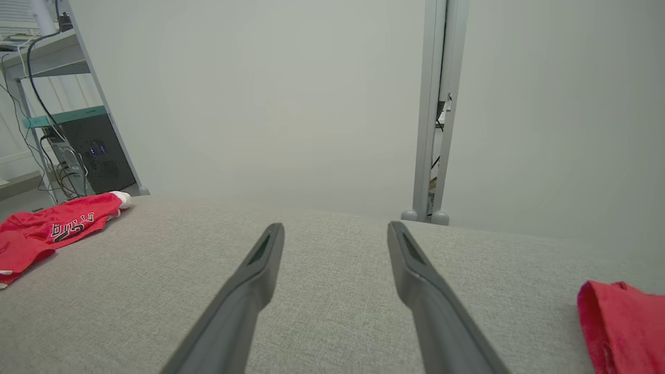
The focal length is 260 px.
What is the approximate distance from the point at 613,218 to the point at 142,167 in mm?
1304

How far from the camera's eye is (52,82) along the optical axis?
1.66 m

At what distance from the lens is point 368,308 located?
20.5 cm

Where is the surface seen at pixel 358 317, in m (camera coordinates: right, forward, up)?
(0.020, 0.198, -0.086)

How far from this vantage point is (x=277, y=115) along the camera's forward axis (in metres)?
0.63

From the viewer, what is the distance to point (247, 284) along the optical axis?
0.07 metres

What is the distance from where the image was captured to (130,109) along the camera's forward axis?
789 millimetres

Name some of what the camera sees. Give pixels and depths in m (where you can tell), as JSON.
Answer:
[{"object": "grey post", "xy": [434, 104], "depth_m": 0.516}, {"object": "folded red cloth", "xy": [621, 321]}, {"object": "garment", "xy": [47, 230], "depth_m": 0.352}]

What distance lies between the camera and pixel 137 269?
272 millimetres

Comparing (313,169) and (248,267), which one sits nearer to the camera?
(248,267)

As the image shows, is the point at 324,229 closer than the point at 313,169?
Yes

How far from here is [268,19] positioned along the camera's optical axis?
54.0 centimetres

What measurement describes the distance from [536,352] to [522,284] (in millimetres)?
72

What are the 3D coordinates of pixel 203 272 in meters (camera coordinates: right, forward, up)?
(-0.132, 0.260, -0.067)

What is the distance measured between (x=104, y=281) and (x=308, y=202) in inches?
19.58

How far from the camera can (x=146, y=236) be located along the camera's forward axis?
34.4 cm

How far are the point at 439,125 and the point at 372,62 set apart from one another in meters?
0.19

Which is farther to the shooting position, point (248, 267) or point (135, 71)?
point (135, 71)
